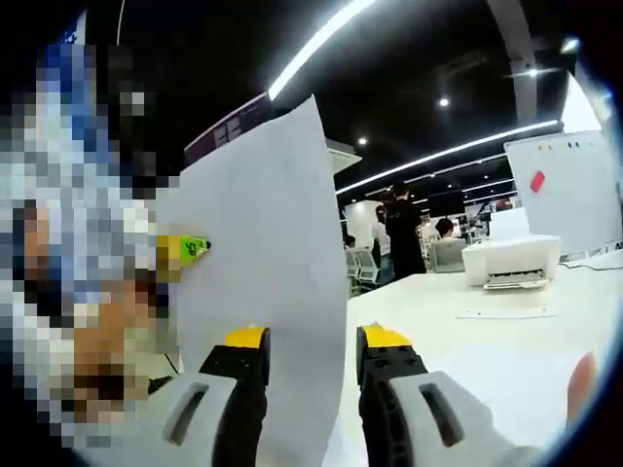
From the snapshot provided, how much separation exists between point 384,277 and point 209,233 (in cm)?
297.8

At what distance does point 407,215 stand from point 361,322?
1.92 m

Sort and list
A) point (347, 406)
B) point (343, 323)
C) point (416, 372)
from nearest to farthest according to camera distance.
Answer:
point (416, 372), point (343, 323), point (347, 406)

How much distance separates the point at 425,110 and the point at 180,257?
353.7cm

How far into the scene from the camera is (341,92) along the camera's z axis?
218.0 cm

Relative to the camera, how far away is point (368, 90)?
214.0 cm

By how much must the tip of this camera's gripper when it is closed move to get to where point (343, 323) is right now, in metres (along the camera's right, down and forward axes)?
(0.006, -0.006, -0.021)

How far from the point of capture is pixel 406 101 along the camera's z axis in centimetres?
227.1

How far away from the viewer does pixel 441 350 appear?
27.4 cm

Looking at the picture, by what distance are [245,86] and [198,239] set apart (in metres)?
2.60

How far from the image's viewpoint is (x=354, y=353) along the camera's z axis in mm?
346

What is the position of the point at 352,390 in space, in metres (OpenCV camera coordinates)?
(0.059, 0.224, 0.230)

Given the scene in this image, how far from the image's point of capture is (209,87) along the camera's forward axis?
5.690 feet

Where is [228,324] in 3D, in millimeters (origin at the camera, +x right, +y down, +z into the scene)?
(-63, 66, 133)

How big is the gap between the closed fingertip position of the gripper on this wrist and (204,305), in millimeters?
99

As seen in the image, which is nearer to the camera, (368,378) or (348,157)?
(368,378)

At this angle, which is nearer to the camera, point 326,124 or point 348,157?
point 326,124

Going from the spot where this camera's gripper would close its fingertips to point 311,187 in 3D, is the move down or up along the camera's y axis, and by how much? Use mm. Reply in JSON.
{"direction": "up", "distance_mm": 85}

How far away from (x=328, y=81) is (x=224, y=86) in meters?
1.26

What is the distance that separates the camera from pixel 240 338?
0.294 feet

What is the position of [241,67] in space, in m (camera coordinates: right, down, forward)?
(-0.781, -1.868, 1.586)

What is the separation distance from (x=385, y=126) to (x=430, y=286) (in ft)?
10.09

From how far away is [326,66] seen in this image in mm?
1729

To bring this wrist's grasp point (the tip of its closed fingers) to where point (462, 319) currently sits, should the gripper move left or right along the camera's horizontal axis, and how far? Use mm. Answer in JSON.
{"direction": "right", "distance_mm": 353}

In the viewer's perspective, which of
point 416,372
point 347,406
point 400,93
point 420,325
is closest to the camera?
point 416,372

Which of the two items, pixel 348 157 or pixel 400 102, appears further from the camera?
pixel 348 157

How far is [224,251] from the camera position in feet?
0.46
